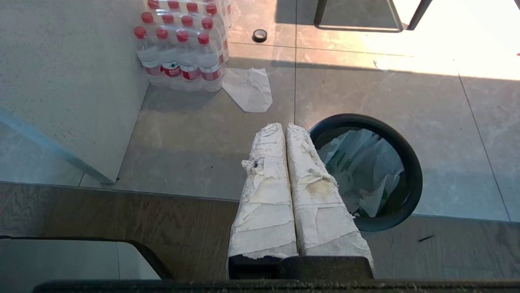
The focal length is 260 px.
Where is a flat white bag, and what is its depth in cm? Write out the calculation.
Position in the image: (250, 87)
Opposite edges: (225, 91), (270, 89)
Size in the image = √((270 - 225)² + (91 - 89)²) = 45 px
Actual size ≈ 16.0 cm
Depth = focal length × actual size / size in the image = 260 × 16.0 / 45 = 92.4 cm
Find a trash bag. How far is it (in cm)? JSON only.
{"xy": [365, 167], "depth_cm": 54.0}
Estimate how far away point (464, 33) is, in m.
1.106
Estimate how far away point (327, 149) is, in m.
0.503
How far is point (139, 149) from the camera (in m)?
0.809
